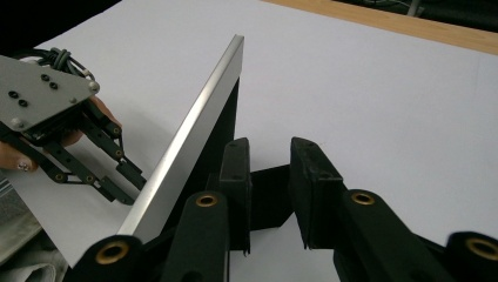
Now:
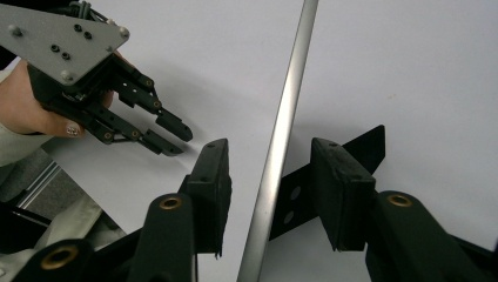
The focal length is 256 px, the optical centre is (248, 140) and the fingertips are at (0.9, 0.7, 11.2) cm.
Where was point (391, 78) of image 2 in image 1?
[324, 128]
